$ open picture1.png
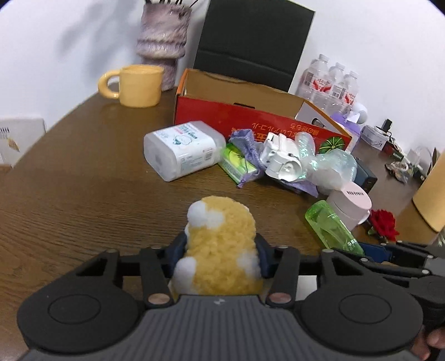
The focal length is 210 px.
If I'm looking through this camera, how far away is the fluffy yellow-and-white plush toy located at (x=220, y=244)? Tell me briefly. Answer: Somewhere near 4.3 inches.
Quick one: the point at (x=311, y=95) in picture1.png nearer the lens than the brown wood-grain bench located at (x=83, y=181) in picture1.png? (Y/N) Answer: N
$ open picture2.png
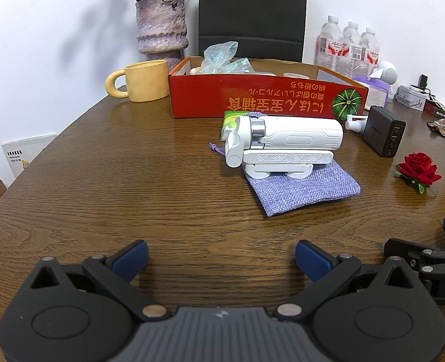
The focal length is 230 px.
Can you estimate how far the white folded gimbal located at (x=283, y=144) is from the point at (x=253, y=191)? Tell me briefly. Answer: 2.0 inches
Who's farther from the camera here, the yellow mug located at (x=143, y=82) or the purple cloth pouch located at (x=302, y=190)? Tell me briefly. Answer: My answer is the yellow mug.
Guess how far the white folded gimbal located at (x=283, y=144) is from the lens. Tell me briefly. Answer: Looks like 7.4 inches.
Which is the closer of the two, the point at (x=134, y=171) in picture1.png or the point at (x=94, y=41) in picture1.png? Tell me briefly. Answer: The point at (x=134, y=171) in picture1.png is the nearer one.
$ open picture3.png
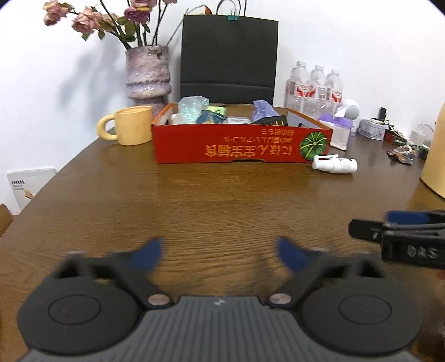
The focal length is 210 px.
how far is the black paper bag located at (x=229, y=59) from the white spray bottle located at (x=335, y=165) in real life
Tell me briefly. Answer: approx 14.3 inches
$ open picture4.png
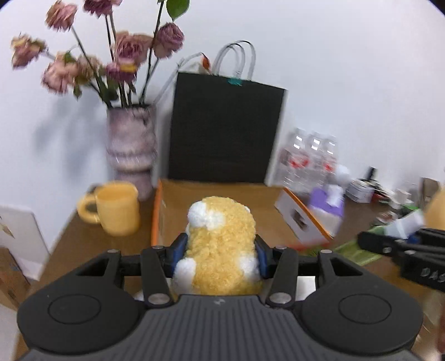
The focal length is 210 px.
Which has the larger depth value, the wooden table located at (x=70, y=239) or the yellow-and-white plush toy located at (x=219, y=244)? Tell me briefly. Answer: My answer is the wooden table.
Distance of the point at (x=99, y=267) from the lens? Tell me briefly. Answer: The depth is 3.1 inches.
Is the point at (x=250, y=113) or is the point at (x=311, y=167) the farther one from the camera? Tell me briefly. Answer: The point at (x=311, y=167), I'd say.
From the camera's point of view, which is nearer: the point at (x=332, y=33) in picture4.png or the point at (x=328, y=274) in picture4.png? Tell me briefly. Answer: The point at (x=328, y=274) in picture4.png sits closer.
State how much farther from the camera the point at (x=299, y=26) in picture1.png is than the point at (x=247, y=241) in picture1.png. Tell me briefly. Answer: 9.9 inches, approximately.
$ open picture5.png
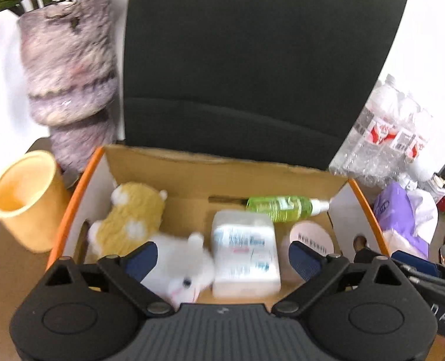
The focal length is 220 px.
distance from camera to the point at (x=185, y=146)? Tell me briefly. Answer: Somewhere near 9.3 inches.
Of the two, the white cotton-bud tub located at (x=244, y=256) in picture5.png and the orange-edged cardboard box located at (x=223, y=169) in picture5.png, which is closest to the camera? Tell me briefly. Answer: Pretty sure it's the white cotton-bud tub.
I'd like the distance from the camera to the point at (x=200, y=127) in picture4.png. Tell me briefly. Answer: Approximately 17.4 inches.
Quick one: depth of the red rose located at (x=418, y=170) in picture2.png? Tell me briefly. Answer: The depth is 7.9 inches.
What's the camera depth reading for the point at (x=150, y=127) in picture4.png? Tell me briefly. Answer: The point at (x=150, y=127) in picture4.png sits about 17.5 inches away.
